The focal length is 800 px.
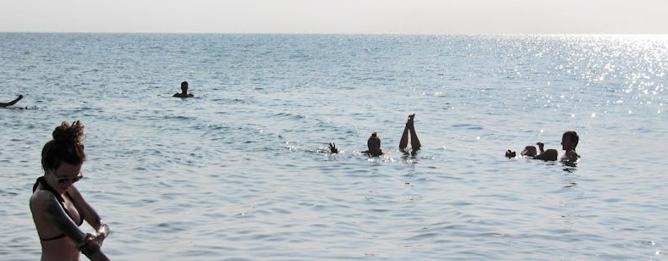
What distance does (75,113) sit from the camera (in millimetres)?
33075

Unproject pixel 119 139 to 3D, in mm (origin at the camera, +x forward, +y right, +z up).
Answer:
(23811, -6285, -259)

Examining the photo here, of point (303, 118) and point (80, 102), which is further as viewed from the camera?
point (80, 102)

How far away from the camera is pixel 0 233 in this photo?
38.3 feet

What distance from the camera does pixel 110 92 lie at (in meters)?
44.7

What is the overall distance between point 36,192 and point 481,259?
6.43m

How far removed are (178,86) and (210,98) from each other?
12244mm

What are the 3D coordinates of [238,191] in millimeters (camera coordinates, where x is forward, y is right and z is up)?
(15428, -1822, -1175)

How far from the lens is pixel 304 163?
19.6m

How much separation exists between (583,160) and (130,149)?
12.0m

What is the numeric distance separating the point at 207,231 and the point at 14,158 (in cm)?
958

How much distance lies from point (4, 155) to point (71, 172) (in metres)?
15.8

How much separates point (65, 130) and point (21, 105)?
33587mm

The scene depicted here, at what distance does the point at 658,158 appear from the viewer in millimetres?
21397

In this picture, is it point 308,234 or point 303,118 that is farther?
point 303,118

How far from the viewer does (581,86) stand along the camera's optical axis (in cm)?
6114

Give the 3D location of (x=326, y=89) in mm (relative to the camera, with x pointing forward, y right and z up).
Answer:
(50521, -449, 2593)

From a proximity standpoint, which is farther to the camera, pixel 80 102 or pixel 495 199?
pixel 80 102

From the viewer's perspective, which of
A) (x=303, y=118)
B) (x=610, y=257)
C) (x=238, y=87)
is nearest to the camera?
(x=610, y=257)

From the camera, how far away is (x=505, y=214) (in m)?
13.4

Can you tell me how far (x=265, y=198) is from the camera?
14.7 meters

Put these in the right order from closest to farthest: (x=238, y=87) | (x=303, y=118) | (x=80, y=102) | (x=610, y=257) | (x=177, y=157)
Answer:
1. (x=610, y=257)
2. (x=177, y=157)
3. (x=303, y=118)
4. (x=80, y=102)
5. (x=238, y=87)

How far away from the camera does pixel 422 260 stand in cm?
1028
